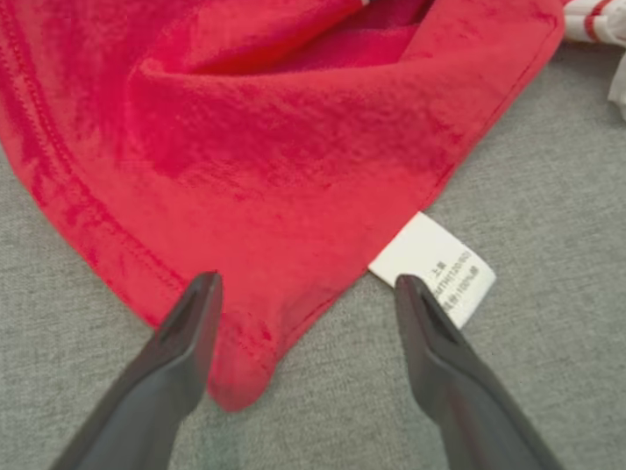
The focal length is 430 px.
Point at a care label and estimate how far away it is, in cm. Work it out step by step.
Location: (425, 252)
Edge pixels: (394, 239), (478, 303)
Size in pixels = √((478 - 394)² + (303 - 239)²) = 106 px
Actual size ≈ 3.1 cm
Depth = focal length × actual size / size in pixels = 430 × 3.1 / 106 = 12.6 cm
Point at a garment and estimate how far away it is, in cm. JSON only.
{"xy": [243, 105], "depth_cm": 13.7}
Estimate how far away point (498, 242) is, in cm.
13.9
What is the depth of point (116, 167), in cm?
14.5
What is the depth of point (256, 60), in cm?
15.3
